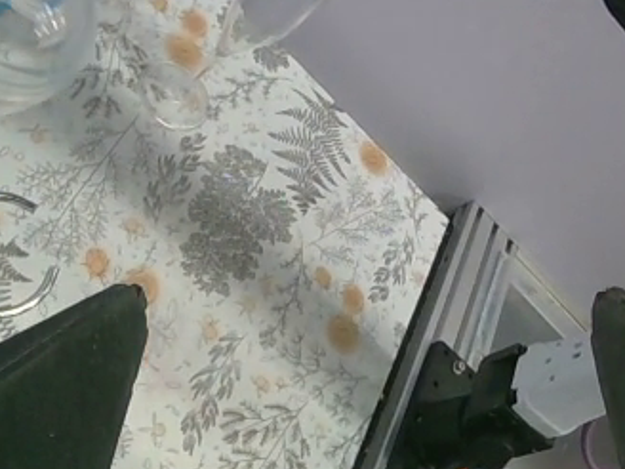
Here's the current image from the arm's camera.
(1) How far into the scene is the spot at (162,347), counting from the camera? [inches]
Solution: about 23.2 in
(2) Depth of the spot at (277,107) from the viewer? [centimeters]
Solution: about 76.1 cm
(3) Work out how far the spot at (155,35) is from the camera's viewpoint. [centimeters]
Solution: about 69.5 cm
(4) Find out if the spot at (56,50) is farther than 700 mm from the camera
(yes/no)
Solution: no
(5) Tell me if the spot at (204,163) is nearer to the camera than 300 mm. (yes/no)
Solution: no
